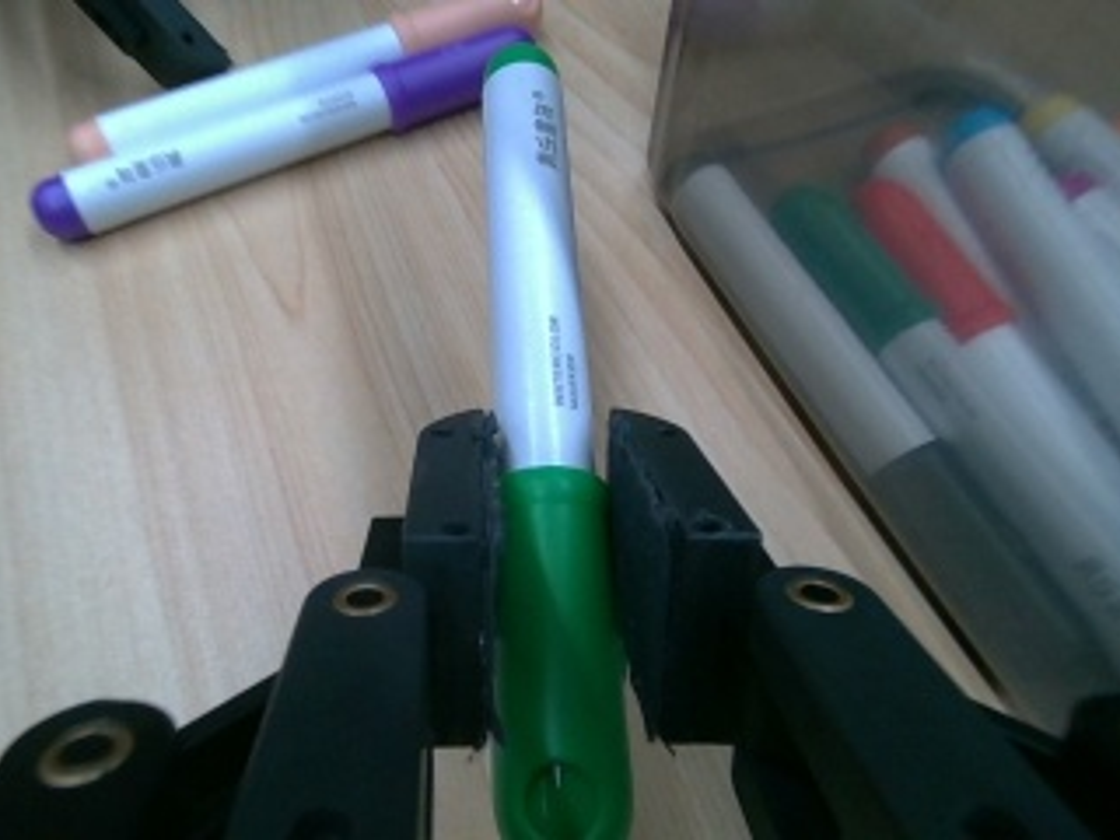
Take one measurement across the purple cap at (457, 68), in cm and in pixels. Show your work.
Physical size ~ 1.5 cm
Opposite edges: (450, 46), (468, 103)
Apparent size = sqrt((468 - 450)**2 + (103 - 46)**2) = 60 px
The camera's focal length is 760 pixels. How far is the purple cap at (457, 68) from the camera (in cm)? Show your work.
Depth = focal length * physical size / apparent size = 760 * 1.5 / 60 = 19.0 cm
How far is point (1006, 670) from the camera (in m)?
0.141
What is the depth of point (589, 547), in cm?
9.4
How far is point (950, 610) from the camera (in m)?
0.150
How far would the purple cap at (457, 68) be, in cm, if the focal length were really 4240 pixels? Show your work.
Depth = focal length * physical size / apparent size = 4240 * 1.5 / 60 = 106.0 cm
